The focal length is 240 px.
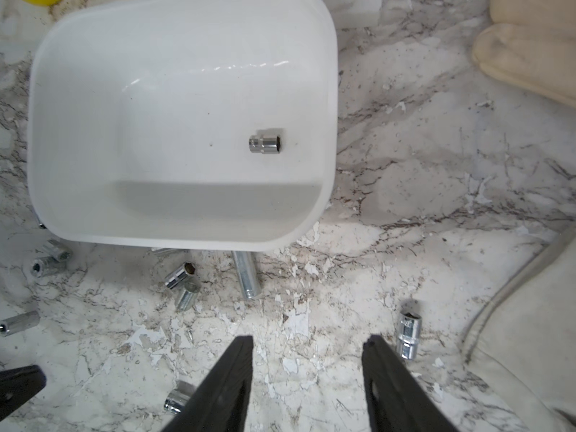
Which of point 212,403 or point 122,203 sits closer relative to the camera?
point 212,403

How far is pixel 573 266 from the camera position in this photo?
153 millimetres

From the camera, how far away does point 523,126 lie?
172mm

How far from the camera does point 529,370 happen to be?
0.540 feet

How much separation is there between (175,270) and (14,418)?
282mm

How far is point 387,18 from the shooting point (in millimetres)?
197

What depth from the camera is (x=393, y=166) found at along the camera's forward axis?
0.641ft

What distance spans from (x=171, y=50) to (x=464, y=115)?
0.250m

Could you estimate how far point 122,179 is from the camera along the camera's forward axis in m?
0.262

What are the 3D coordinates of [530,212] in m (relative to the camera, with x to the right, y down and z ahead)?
(0.181, -0.002, 0.171)

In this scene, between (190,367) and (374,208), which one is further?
(190,367)

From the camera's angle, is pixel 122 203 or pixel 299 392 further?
pixel 122 203

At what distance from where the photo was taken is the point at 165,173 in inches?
9.73

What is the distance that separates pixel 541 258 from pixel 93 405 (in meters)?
0.437

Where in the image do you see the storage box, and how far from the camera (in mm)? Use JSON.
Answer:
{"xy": [66, 112], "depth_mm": 222}

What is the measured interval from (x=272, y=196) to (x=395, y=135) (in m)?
0.114

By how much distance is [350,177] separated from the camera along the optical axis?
0.204 metres

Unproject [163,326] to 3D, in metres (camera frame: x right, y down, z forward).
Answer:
(-0.124, 0.103, 0.251)
